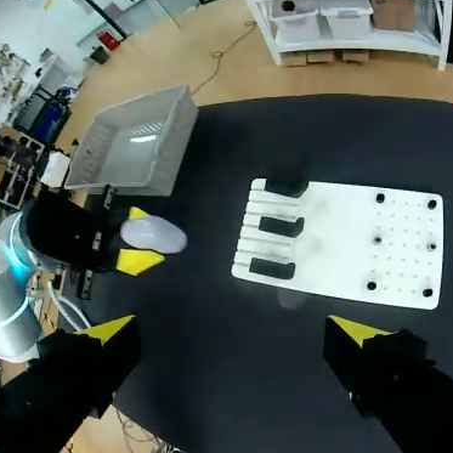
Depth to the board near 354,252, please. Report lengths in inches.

12.4

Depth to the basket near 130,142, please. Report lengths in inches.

23.3

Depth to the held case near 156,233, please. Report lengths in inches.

8.0

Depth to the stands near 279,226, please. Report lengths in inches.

13.6

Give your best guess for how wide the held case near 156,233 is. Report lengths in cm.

2.7

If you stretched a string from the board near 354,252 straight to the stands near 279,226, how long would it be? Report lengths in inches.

4.2

